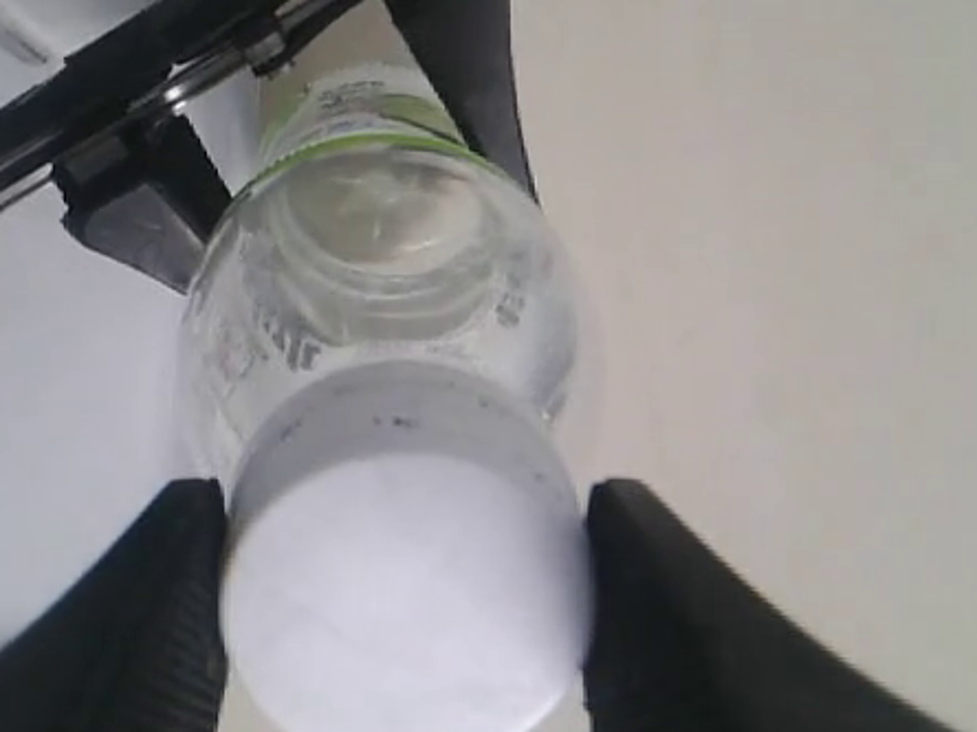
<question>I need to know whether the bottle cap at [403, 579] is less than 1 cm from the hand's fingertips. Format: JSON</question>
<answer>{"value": false}</answer>
